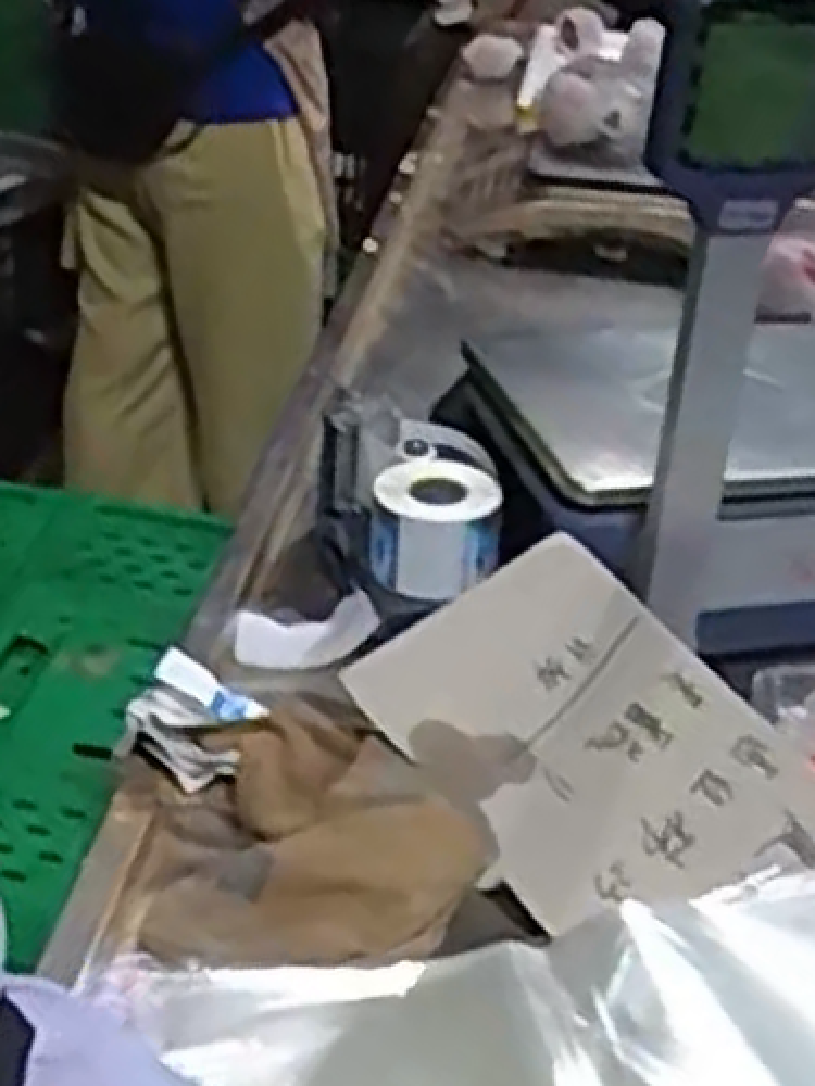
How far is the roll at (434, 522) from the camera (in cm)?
112.8
